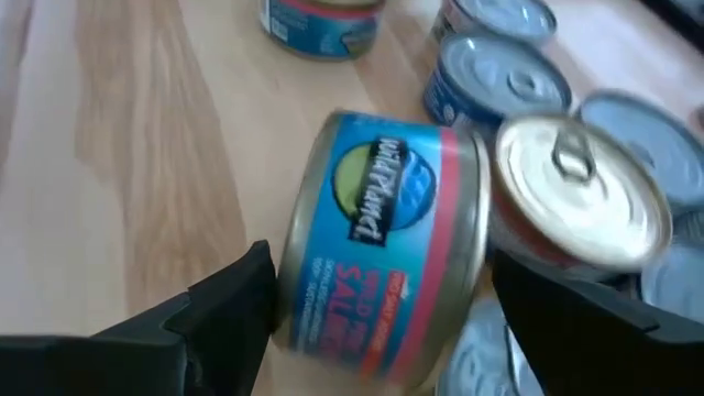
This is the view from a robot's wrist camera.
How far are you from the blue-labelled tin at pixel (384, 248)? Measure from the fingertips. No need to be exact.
roughly 3 cm

